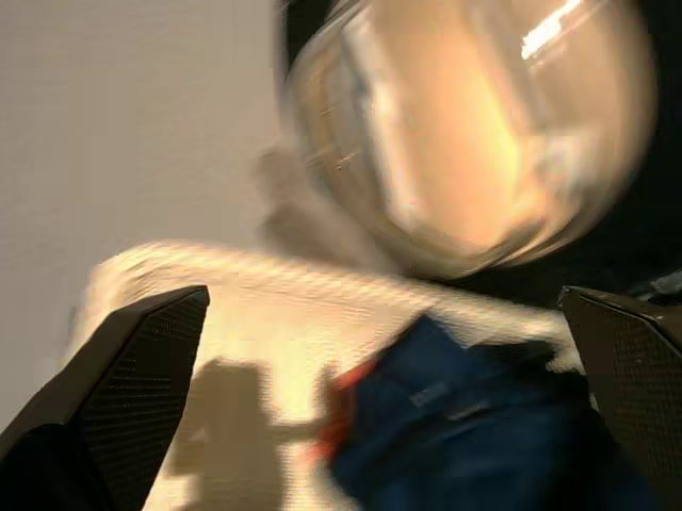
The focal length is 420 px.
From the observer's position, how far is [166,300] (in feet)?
0.303

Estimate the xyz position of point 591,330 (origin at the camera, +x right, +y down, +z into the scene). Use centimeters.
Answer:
(5.8, 1.6, 9.5)

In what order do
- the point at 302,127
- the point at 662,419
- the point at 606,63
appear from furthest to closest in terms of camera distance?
the point at 302,127, the point at 606,63, the point at 662,419

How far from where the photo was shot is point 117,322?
3.25 inches

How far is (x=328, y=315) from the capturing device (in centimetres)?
34.4

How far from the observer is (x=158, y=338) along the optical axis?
8.5 cm

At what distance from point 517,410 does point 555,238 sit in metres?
0.149

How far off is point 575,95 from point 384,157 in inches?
5.71

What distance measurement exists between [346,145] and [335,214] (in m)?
0.074

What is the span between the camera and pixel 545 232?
0.358 m

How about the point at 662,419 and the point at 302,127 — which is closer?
the point at 662,419

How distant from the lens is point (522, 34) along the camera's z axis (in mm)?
277

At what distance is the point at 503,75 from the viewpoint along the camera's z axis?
292mm

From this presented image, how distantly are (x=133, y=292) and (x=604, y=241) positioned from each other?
14.13 inches

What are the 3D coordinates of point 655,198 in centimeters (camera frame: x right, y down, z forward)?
(22.6, -4.4, 29.4)

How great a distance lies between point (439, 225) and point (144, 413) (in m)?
0.304

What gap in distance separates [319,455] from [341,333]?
9.7cm

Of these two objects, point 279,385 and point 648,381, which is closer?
point 648,381

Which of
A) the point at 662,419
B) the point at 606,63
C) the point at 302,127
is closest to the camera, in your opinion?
the point at 662,419

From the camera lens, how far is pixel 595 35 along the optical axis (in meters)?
0.259

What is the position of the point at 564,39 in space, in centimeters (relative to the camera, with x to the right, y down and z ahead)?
(14.7, -14.3, 26.8)

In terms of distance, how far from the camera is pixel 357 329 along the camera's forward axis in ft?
1.175

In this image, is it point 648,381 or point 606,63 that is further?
point 606,63
